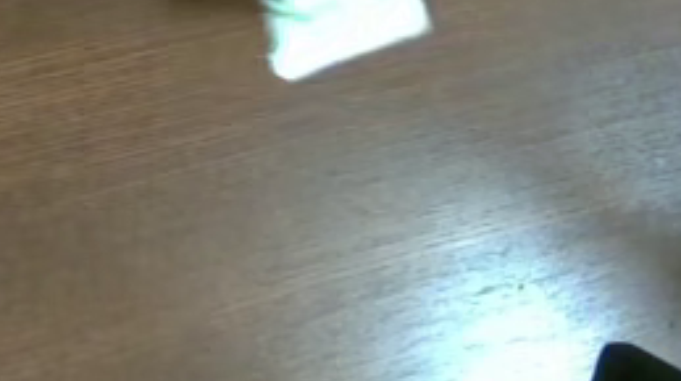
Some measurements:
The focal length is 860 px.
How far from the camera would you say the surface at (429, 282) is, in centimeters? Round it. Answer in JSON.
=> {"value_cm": 36}
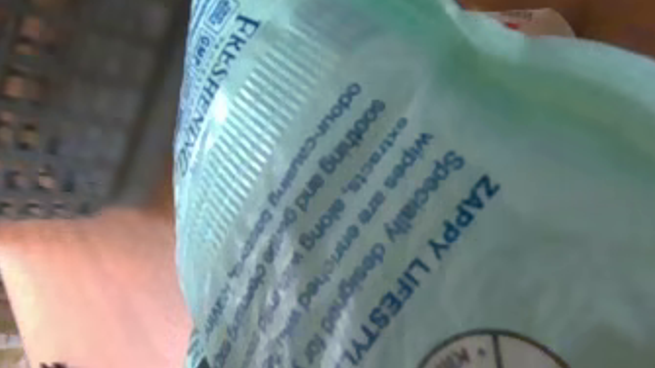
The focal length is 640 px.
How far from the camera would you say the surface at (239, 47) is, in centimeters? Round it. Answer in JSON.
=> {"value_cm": 9}
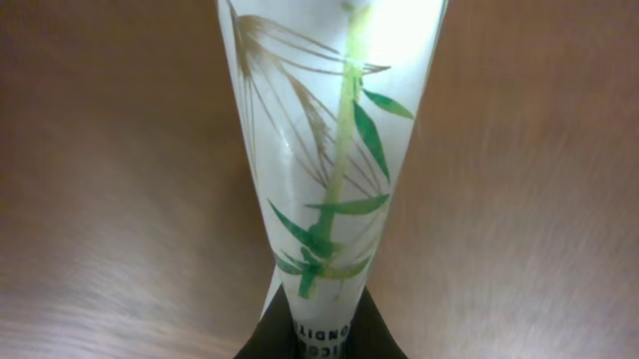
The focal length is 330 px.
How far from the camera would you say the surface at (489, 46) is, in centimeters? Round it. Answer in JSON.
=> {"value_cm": 15}
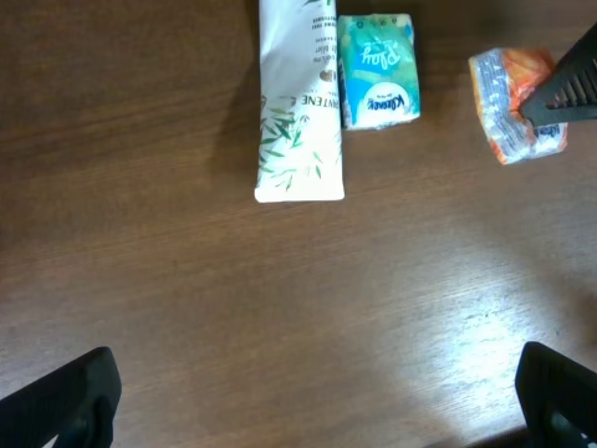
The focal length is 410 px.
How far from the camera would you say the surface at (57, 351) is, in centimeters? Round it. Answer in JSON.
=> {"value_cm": 29}
